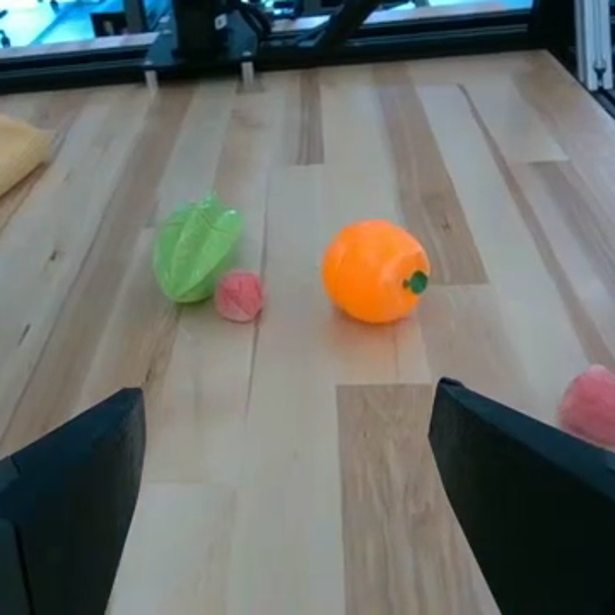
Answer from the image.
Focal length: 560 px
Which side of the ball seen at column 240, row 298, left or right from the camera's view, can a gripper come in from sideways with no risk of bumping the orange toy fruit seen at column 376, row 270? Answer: Left.
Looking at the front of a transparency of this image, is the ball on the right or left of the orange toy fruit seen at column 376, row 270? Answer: Left.
